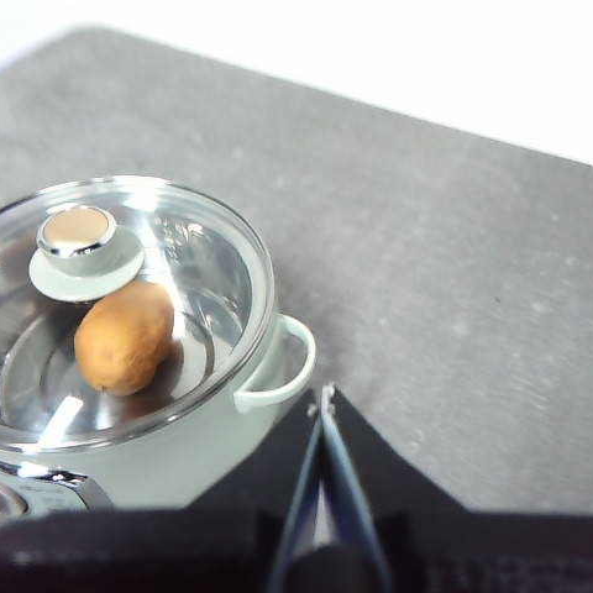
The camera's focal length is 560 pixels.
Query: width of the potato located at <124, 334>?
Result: roughly 6.4 centimeters
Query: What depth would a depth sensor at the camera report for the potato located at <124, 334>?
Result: roughly 39.8 centimeters
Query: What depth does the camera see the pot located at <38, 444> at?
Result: roughly 30.7 centimeters
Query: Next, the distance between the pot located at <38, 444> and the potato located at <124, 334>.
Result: roughly 10.7 centimeters
